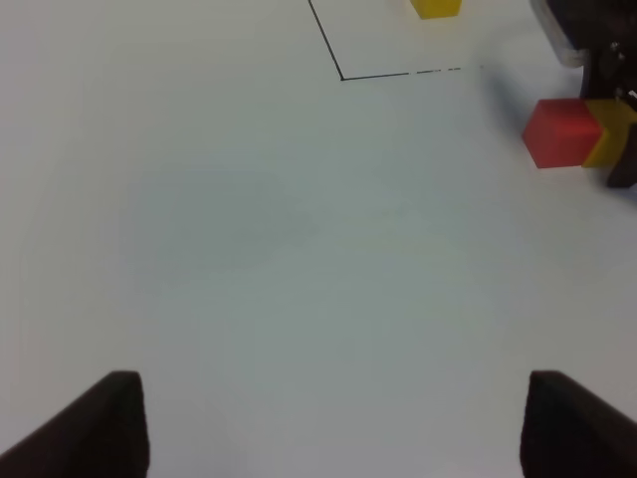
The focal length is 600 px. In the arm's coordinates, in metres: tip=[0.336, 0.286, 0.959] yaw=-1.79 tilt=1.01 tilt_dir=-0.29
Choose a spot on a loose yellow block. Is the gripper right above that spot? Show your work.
Loose yellow block: pixel (607, 133)
Going straight down, the gripper lands: below the picture
Gap right in the picture ≈ 0.230 m
Gap up in the picture ≈ 0.274 m
Picture right, in the arm's axes = (cos(yaw), sin(yaw)) = (cos(-1.79), sin(-1.79)) = (-0.217, -0.976)
Picture up, in the arm's axes = (-sin(yaw), cos(yaw)) = (0.976, -0.217)
Move = gap right * picture right + gap up * picture up = 0.230 * (-0.217, -0.976) + 0.274 * (0.976, -0.217) = (0.218, -0.284) m
New position = tip + move = (0.336, 0.286) + (0.218, -0.284) = (0.554, 0.002) m
Distance to move = sqrt(0.218^2 + (-0.284)^2) = 0.358 m
Lined up (within 0.02 m)? 0.358 >= 0.02, so no
